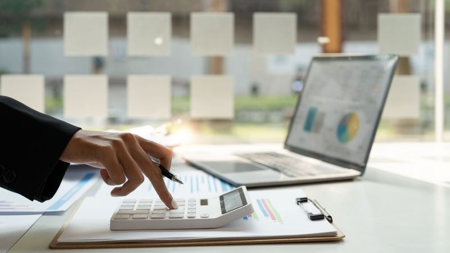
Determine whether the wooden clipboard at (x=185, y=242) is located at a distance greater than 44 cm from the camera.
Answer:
yes
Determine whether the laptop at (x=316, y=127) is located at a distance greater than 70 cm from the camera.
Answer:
yes
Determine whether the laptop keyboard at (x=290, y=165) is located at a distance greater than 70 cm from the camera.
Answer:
yes
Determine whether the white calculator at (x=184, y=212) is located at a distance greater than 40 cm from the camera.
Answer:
yes
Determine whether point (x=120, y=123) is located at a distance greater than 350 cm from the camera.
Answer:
no
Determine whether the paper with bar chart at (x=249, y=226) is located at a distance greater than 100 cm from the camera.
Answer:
no
